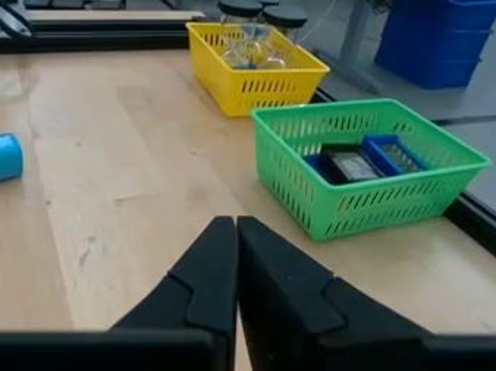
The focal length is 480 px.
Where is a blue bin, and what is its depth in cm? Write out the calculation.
Position in the image: (438, 28)
Endpoints: (390, 12), (481, 50)
Size in pixels = √((481 - 390)² + (50 - 12)²) = 99 px
Physical size ≈ 56.3 cm
Depth = focal length × physical size / size in pixels = 480 × 56.3 / 99 = 273.0 cm
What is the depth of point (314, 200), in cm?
31.9
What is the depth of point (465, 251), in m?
0.347
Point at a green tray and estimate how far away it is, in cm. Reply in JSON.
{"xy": [336, 210], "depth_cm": 31.7}
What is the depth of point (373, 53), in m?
3.300
